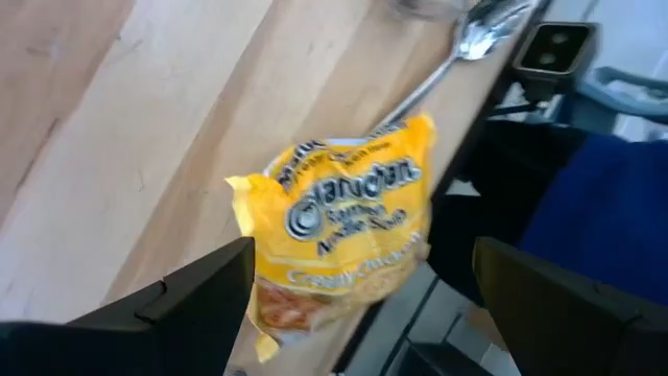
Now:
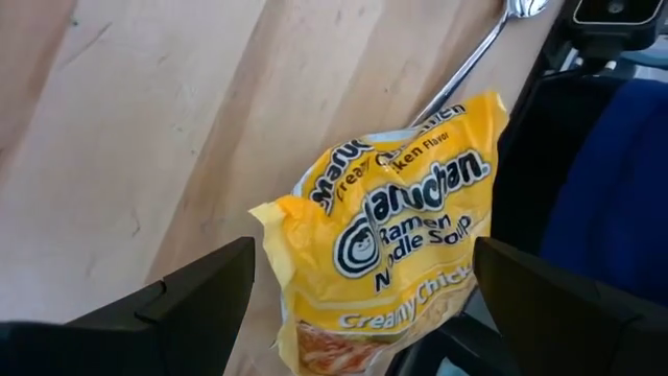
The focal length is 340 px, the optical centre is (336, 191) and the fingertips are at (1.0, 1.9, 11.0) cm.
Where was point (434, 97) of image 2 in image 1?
[387, 116]
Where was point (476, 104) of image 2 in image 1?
[415, 123]
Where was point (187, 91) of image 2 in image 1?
[190, 92]
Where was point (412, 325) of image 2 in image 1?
[350, 292]
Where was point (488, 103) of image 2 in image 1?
[424, 123]
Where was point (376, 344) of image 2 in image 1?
[318, 302]
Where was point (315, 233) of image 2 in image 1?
[273, 203]
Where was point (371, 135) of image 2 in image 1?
[331, 139]
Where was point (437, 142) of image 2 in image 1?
[380, 148]
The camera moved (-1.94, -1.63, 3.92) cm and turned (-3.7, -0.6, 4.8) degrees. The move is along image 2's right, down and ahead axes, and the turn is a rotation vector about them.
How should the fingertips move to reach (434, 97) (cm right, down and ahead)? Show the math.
In image 1: (387, 116)
Lens distortion: small
Without the rotation = (387, 116) rotated by (3.7, 0.6, -4.8) degrees = (384, 88)
Shift in x = 384 - 434 = -50 px
Pixels from centre = 384 - 336 = 48 px
Depth = (focal length * move right - pixels from centre * move ahead) / shift = (340 * (-1.94) - 48 * 3.92) / (-50) = (-659.6 - 188.16) / (-50) = -847.76 / (-50) = 17.0 cm
Right of the camera = (x - centre x) * depth / focal length = (434 - 336) * 17.0 / 340 = 4.9 cm
Down from the camera = (y - centre y) * depth / focal length = (97 - 191) * 17.0 / 340 = -4.7 cm
Offset = (right, down, depth) - fingertips = (4.9, -4.7, 17.0) - (1.0, 1.9, 11.0) = (3.9, -6.6, 6.0) cm
Between the fingers? no
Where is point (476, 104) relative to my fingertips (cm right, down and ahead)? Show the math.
In image 1: (415, 123)
Lens distortion: small
Without the rotation = (415, 123) rotated by (3.7, 0.6, -4.8) degrees = (413, 93)
Shift in x = 413 - 476 = -63 px
Pixels from centre = 413 - 336 = 77 px
Depth = (focal length * move right - pixels from centre * move ahead) / shift = (340 * (-1.94) - 77 * 3.92) / (-63) = (-659.6 - 301.84) / (-63) = -961.44 / (-63) = 15.3 cm
Right of the camera = (x - centre x) * depth / focal length = (476 - 336) * 15.3 / 340 = 6.3 cm
Down from the camera = (y - centre y) * depth / focal length = (104 - 191) * 15.3 / 340 = -3.9 cm
Offset = (right, down, depth) - fingertips = (6.3, -3.9, 15.3) - (1.0, 1.9, 11.0) = (5.3, -5.8, 4.3) cm
Between the fingers? no
